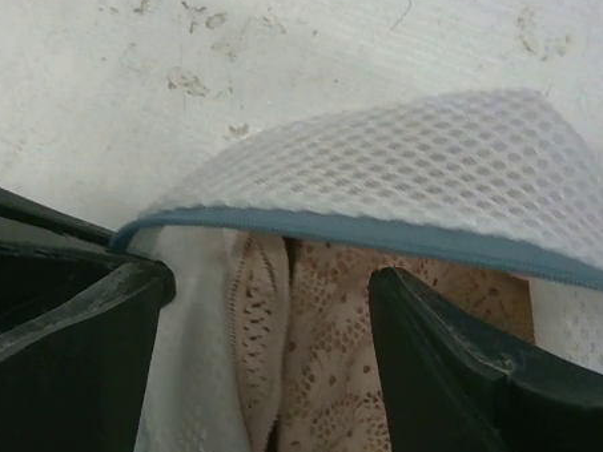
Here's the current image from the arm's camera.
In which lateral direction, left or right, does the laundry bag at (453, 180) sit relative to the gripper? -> Right
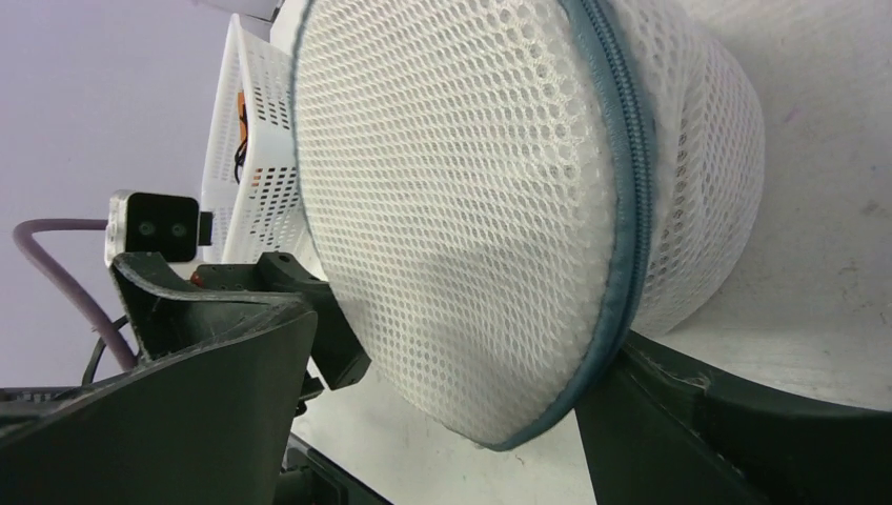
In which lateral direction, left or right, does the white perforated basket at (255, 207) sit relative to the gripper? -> Left
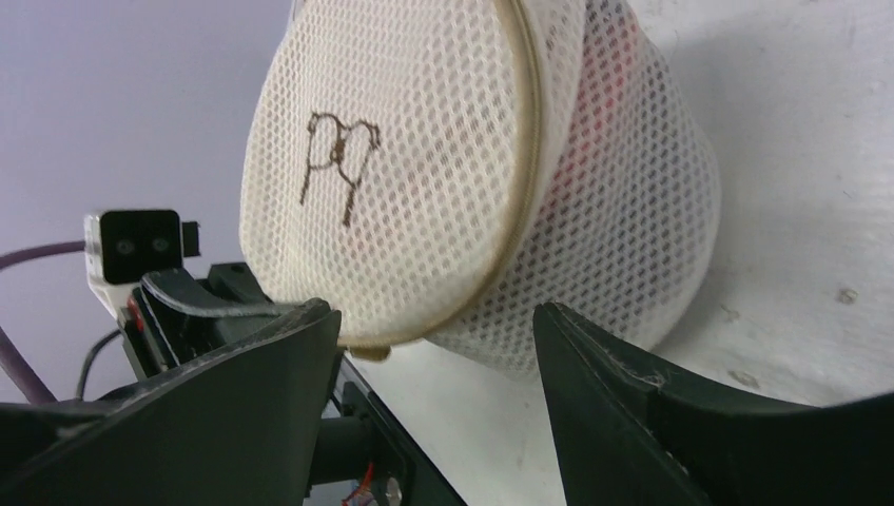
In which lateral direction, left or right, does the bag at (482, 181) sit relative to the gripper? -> Right
